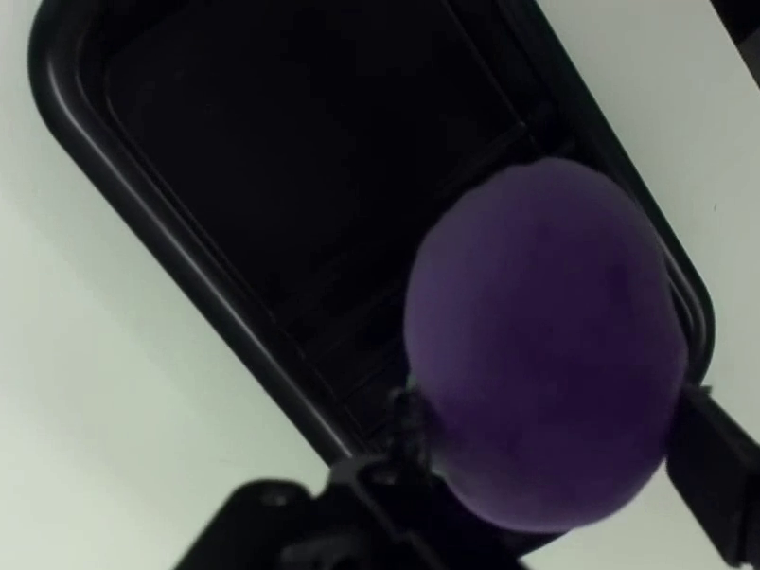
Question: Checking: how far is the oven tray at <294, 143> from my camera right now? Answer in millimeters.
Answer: 242mm.

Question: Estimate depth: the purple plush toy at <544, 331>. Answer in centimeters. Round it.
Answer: 15cm.

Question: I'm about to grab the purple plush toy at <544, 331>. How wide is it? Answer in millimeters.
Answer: 66mm.

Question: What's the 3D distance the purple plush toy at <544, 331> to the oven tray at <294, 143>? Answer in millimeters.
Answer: 134mm.

